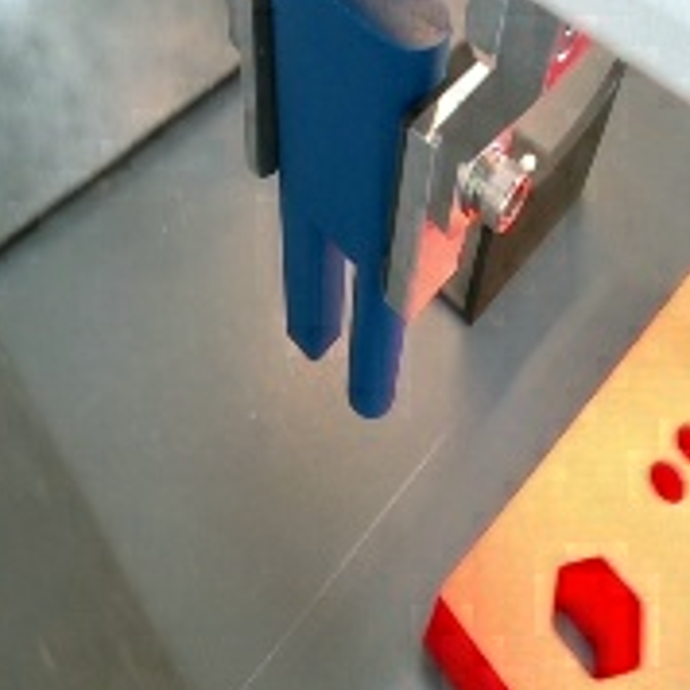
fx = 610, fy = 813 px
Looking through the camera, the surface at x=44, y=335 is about 0.341 m away.
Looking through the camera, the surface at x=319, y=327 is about 0.184 m away.
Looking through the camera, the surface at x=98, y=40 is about 0.386 m away.
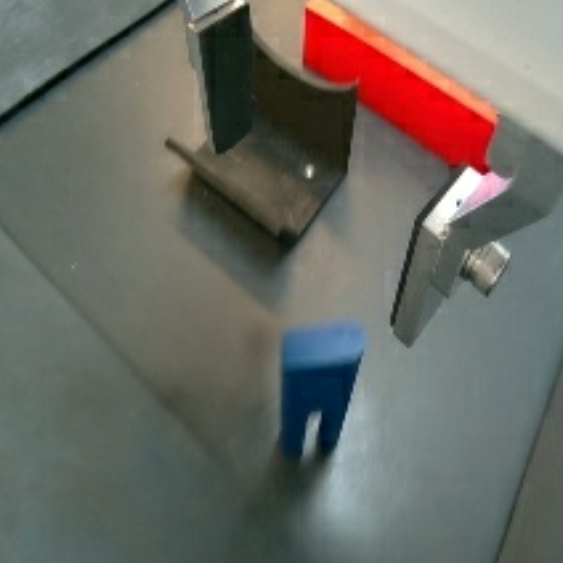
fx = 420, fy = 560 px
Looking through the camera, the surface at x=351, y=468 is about 0.268 m away.
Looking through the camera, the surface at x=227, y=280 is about 0.332 m away.
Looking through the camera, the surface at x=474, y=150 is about 0.368 m away.
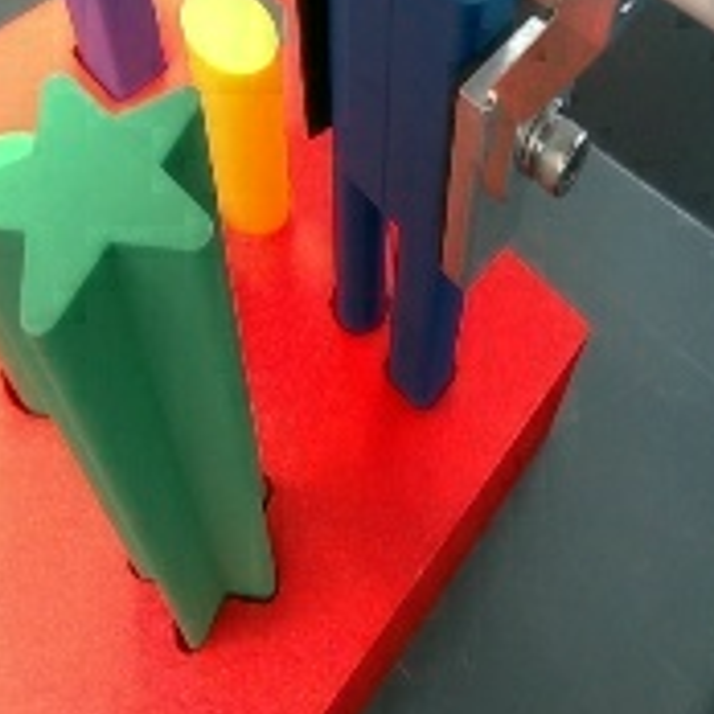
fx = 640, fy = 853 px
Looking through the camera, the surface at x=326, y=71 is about 0.153 m away.
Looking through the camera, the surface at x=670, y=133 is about 0.273 m away.
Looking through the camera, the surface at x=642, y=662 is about 0.205 m away.
